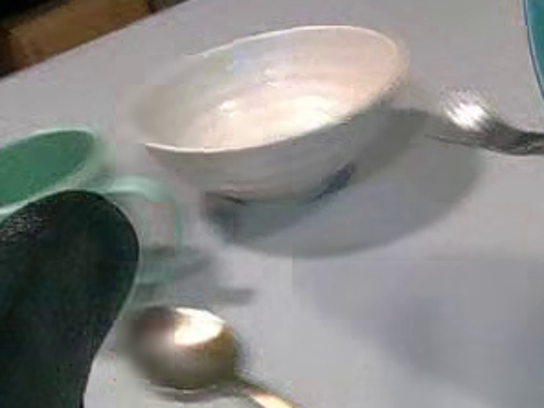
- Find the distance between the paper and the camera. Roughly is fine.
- not visible
